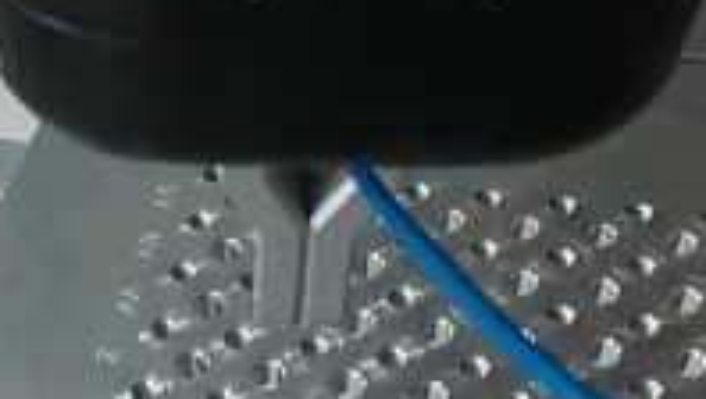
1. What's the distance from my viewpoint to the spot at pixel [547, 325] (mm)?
Approximately 283 mm.
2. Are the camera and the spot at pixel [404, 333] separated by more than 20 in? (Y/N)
N
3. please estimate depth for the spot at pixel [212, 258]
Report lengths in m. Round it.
The depth is 0.30 m.
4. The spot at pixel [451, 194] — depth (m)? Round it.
Approximately 0.32 m.
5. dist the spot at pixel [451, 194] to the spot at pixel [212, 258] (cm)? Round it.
Approximately 7 cm.
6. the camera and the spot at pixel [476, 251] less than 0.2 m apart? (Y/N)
N
